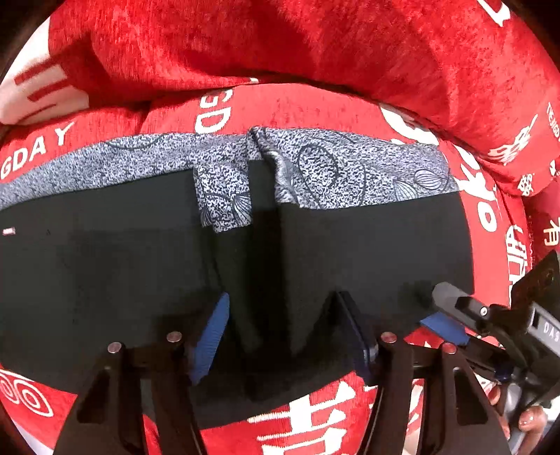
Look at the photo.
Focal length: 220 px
The spot at pixel x=348, y=285 sits 13 cm from the camera.
The camera depth at the spot at pixel x=194, y=110 is 16 cm.
The camera depth at the spot at pixel x=214, y=142 is 14 cm.
Of the spot at pixel x=257, y=142 and the spot at pixel x=248, y=82, the one with the larger depth is the spot at pixel x=248, y=82.
Along the camera's viewing axis, the spot at pixel x=153, y=265 is 12 cm out.
The Euclidean distance from the spot at pixel x=194, y=110 to the spot at pixel x=348, y=285 measures 19 cm.
